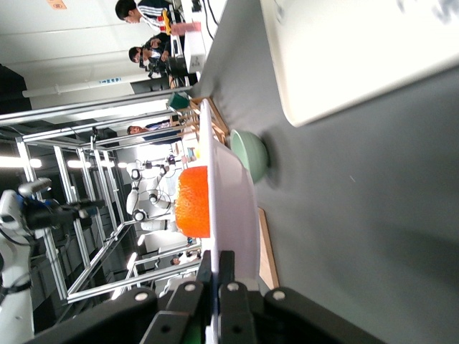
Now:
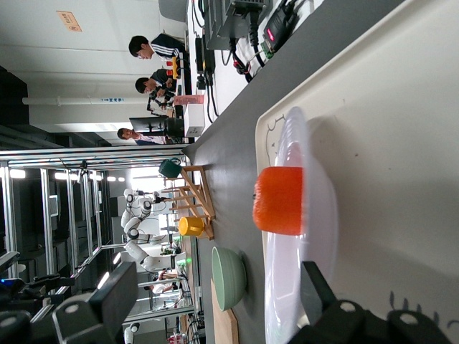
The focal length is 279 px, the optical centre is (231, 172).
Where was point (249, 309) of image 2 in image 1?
[273, 182]
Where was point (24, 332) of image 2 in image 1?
on the gripper
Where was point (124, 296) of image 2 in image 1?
on the gripper
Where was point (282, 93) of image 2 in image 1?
out of view
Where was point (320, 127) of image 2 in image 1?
out of view
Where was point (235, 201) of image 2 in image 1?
[247, 87]
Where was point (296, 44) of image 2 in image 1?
out of view
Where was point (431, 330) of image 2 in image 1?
on the gripper
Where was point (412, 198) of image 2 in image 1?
out of view
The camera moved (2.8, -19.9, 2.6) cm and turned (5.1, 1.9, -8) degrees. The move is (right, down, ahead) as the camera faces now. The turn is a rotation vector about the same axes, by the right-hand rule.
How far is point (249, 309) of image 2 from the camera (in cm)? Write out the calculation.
Match in image 1: (273, 182)
Lens distortion: small
Without the rotation = (273, 182) rotated by (-5.1, -1.9, 8) degrees = (260, 212)
Shift in y = 212 - 309 = -97 px
Pixels from centre = 212 - 172 = 40 px
Depth = (focal length * move down - pixels from centre * move ahead) / shift = (279 * (-19.9) - 40 * 2.6) / (-97) = (-5552.1 - 104) / (-97) = -5656.1 / (-97) = 58.3 cm
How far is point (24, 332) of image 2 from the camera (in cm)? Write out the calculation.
Match in image 1: it moves with the camera, so can't triangulate
Depth ≈ 9.8 cm
